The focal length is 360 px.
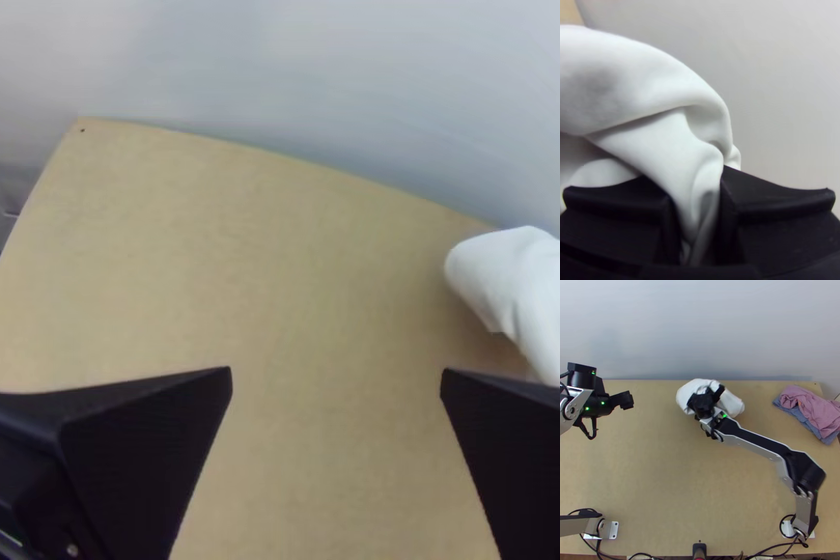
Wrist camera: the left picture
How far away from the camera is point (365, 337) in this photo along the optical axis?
1.277ft

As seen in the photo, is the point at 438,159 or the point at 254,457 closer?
the point at 254,457

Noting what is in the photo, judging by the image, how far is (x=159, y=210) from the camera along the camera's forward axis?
407mm

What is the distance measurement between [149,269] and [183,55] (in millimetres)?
257

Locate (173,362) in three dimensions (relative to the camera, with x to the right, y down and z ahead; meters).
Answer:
(-0.109, 0.082, 0.346)

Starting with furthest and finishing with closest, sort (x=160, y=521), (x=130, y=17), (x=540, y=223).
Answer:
(x=540, y=223)
(x=130, y=17)
(x=160, y=521)

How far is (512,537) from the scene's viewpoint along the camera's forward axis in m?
0.052

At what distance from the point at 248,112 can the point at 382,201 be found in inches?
8.65

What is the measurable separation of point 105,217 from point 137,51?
209 mm

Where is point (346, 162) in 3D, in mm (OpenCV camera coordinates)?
(91, -170, 489)

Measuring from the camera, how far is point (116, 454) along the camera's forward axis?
5.5cm

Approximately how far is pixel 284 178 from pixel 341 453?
1.112 ft

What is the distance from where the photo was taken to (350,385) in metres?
0.366

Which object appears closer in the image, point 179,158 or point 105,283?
point 105,283

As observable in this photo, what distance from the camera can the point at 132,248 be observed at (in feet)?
1.260

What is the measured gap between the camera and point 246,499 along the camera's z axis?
0.304 meters

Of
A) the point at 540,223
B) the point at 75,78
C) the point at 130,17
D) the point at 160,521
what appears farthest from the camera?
the point at 540,223

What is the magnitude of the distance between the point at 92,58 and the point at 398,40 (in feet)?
1.247

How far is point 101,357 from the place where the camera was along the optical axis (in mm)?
334

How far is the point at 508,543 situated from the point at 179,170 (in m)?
0.466

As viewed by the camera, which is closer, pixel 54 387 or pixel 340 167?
pixel 54 387

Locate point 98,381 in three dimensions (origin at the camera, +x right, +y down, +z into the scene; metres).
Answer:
(-0.190, 0.101, 0.324)

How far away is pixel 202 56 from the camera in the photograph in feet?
1.188
